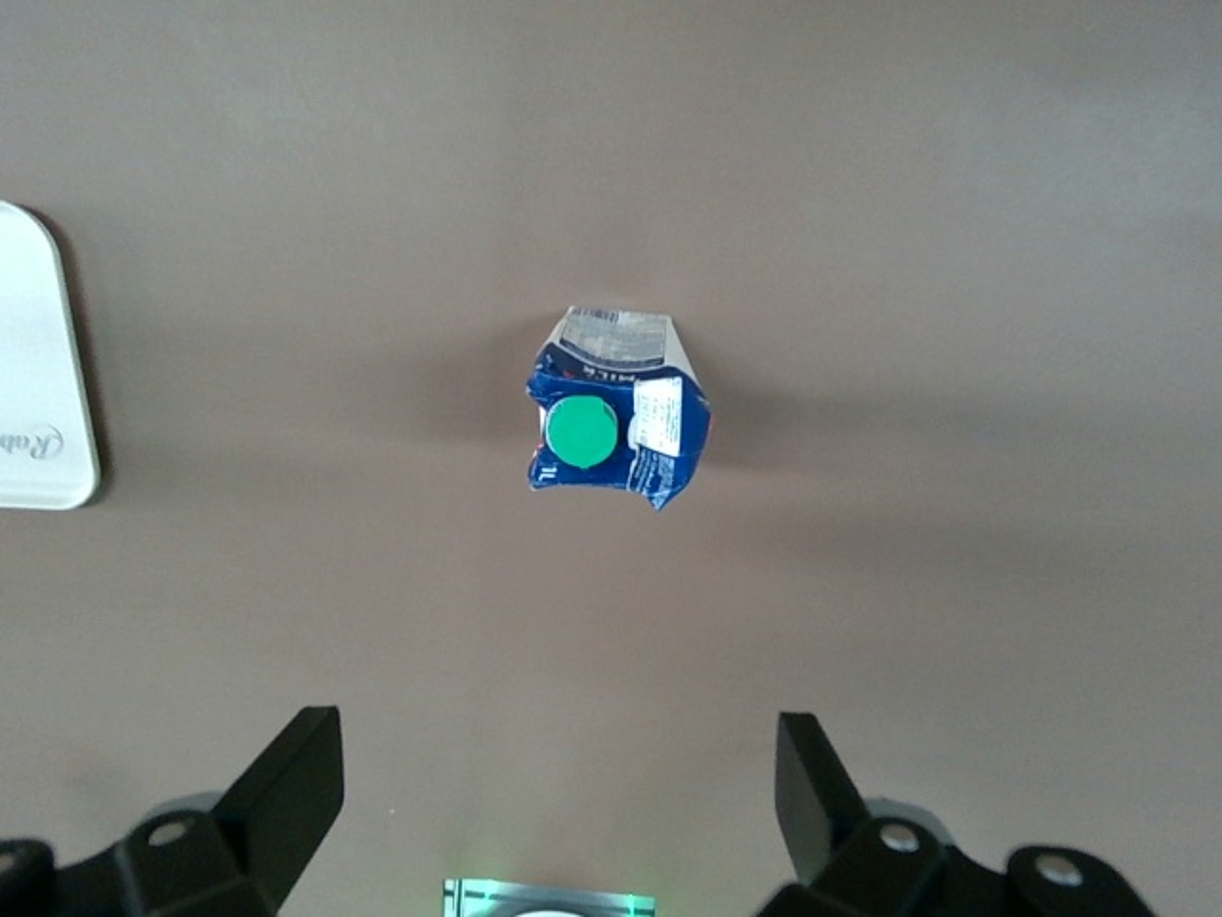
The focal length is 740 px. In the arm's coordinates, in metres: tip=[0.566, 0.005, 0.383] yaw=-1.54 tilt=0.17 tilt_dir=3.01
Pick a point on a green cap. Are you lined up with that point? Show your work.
Green cap: at (583, 428)
Going straight down, the gripper lands at: (598, 479)
Error right in the picture ≈ -0.006 m
Error up in the picture ≈ 0.024 m
Picture right, in the arm's axes = (cos(yaw), sin(yaw)) = (cos(-1.54), sin(-1.54)) = (0.031, -1.000)
Picture up, in the arm's axes = (-sin(yaw), cos(yaw)) = (1.000, 0.031)
Move = error right × picture right + error up × picture up = -0.006 × (0.031, -1.000) + 0.024 × (1.000, 0.031) = (0.024, 0.007) m
Target = tip + move = (0.566, 0.005) + (0.024, 0.007) = (0.590, 0.012) m
Distance to move = √(0.024² + 0.007²) = 0.025 m
Lined up (within 0.02 m)? 0.025 ≥ 0.02, so no
